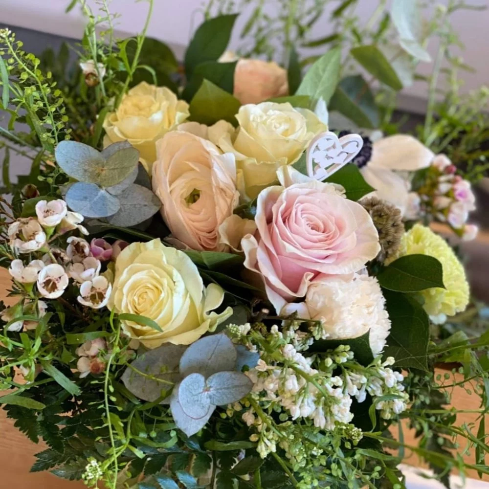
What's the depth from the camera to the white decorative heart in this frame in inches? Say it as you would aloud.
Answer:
Fourteen inches
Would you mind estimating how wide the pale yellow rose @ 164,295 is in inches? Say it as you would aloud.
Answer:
Two inches
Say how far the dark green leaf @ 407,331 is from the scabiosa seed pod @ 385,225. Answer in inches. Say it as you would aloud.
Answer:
Two inches
